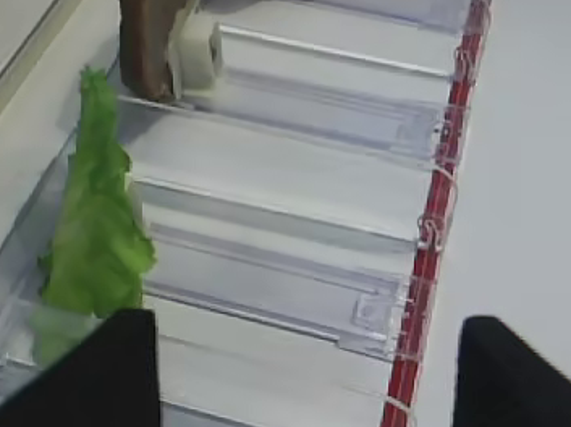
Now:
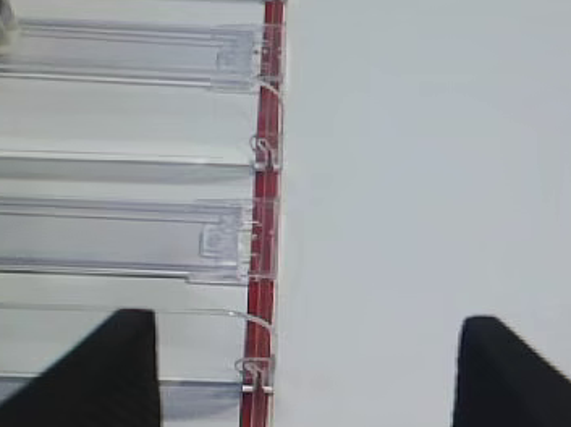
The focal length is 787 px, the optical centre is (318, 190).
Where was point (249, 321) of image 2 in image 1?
[389, 400]
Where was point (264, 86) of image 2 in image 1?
[438, 169]
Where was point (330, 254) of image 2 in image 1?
hidden
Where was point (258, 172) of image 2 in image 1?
[419, 250]
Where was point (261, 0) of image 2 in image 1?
[449, 80]
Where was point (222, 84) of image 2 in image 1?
[399, 158]
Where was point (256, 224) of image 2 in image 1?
[410, 302]
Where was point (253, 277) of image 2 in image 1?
[399, 355]
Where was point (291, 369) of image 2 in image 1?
out of view
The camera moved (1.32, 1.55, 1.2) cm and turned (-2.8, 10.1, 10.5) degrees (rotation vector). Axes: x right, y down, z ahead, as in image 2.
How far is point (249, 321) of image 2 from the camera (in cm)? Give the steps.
Same point in image 1: (389, 400)
Lens distortion: small
With the camera's turn undone = (389, 400) rotated by (2.8, -10.1, -10.5) degrees = (284, 355)
Disparity in x = 284 - 249 = 35 px
Pixels from centre = 284 - 318 = -34 px
Depth = (focal length · move right - pixels from centre · move ahead) / disparity = (787 · 1.32 - (-34) · 1.2) / 35 = (1038.84 - (-40.8)) / 35 = 1079.64 / 35 = 30.8 cm
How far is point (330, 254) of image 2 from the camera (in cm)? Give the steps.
Same point in image 1: hidden, so can't triangulate
Depth by eye ≈ 33.6 cm
